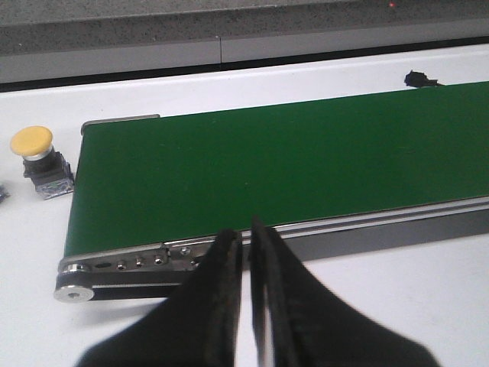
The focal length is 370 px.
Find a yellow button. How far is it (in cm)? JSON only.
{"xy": [33, 141], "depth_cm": 36.5}
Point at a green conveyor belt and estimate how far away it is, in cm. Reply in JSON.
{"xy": [166, 179], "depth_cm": 34.1}
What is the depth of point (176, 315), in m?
0.069
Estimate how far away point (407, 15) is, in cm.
54.4
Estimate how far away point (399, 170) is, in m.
0.348
